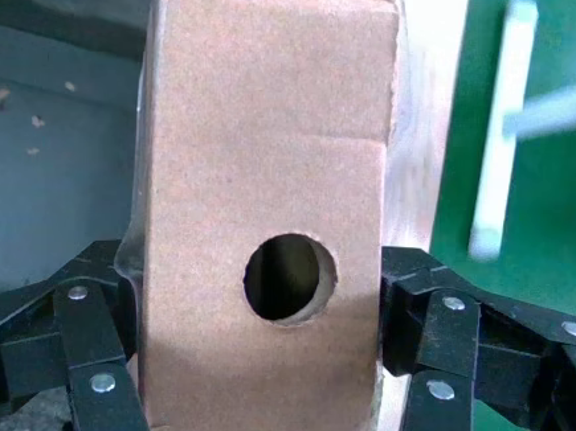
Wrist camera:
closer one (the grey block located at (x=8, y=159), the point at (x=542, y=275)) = grey block located at (x=8, y=159)
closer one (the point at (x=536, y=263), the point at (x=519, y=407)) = point at (x=519, y=407)
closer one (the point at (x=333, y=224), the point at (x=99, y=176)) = point at (x=333, y=224)
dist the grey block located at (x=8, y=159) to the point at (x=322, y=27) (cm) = 38.5
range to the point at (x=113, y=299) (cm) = 11.5
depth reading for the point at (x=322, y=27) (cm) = 11.8
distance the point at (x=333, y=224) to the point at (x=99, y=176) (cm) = 36.7
